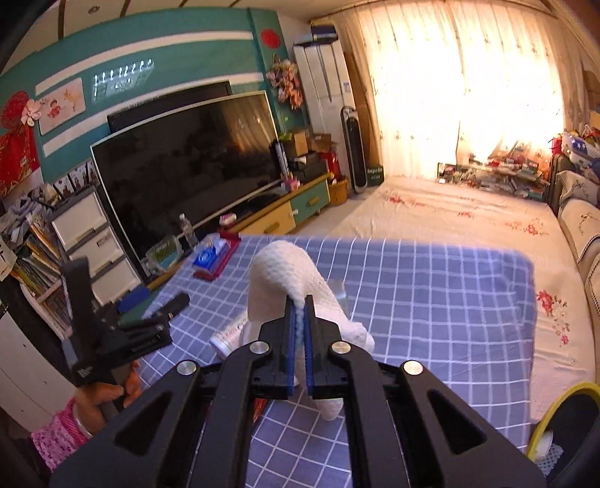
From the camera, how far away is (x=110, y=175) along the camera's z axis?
39.74 inches

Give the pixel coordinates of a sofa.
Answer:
(577, 225)

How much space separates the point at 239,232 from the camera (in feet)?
4.92

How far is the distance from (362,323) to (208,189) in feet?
5.23

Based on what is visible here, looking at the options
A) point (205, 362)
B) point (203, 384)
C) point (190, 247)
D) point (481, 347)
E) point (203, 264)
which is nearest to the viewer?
point (203, 384)

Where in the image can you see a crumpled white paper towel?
(279, 278)

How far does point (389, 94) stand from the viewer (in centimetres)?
201.8

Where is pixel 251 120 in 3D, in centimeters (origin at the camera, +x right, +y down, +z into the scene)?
(-38.5, -104.4, 169.3)

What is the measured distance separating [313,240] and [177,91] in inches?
65.06

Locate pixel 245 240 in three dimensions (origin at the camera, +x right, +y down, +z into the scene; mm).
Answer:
(-110, -12, 476)

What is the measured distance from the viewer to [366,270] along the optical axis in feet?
1.11

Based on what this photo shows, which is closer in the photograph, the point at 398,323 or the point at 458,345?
the point at 458,345

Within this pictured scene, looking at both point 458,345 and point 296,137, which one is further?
point 296,137

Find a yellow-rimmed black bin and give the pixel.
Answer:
[562, 424]

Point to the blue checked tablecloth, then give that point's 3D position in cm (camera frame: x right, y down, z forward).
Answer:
(431,300), at (17.8, 7.3, 26.5)

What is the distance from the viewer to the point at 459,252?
293 mm

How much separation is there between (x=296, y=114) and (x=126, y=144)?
1.75 meters

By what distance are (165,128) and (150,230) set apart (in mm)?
693

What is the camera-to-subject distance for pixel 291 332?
0.293 feet

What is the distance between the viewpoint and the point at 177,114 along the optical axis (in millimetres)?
1232

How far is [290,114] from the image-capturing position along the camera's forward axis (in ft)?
7.07
